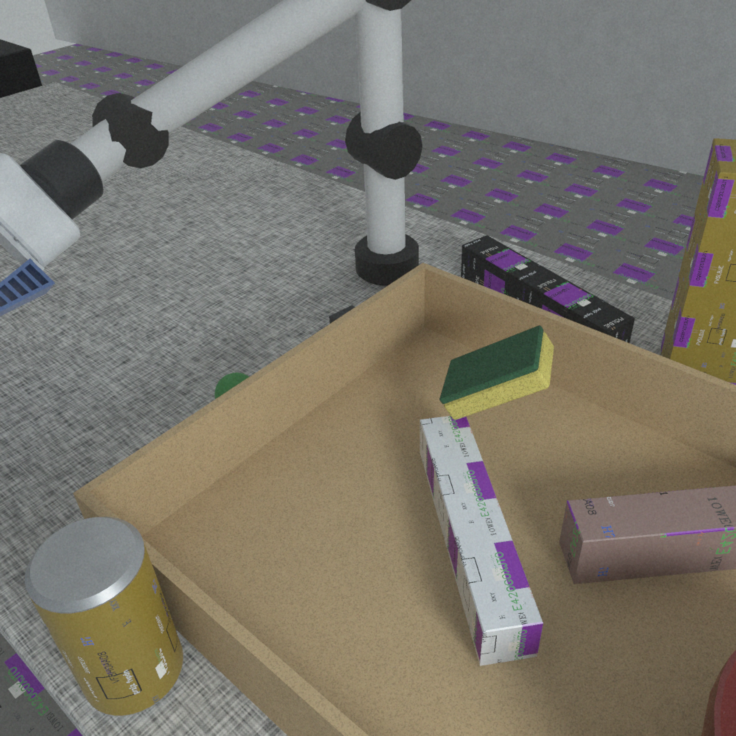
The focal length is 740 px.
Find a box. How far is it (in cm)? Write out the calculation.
Position in the image: (479, 545)
Edge pixels: (447, 547), (508, 529)
Apparent size = √((508 - 447)² + (547 - 529)²) = 64 px
Real size ≈ 4.7 cm
Depth = focal length × real size / apparent size = 740 × 4.7 / 64 = 54.3 cm
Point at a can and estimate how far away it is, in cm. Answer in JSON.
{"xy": [107, 614], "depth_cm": 40.6}
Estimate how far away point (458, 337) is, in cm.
75.8
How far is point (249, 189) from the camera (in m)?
1.081
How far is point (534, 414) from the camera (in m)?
0.671
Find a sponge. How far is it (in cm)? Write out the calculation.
Position in the image: (498, 373)
Edge pixels: (439, 397), (553, 352)
Apparent size = √((553 - 439)² + (397 - 352)²) = 123 px
Real size ≈ 9.7 cm
Depth = focal length × real size / apparent size = 740 × 9.7 / 123 = 58.4 cm
